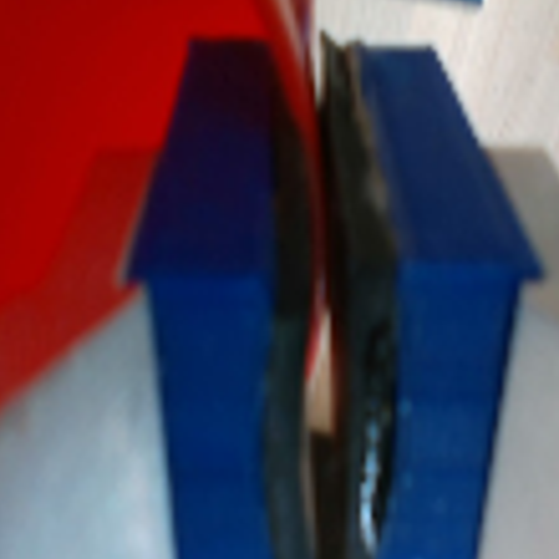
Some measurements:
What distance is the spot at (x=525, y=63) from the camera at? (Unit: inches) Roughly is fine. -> around 18 inches
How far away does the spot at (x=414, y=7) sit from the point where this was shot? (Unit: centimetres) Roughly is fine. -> around 45 centimetres
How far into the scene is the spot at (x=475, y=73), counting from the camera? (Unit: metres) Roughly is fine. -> around 0.47 metres
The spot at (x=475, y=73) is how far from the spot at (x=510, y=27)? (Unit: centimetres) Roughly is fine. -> around 3 centimetres
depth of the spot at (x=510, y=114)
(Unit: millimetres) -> around 475 millimetres
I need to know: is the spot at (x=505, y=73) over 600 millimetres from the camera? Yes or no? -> no
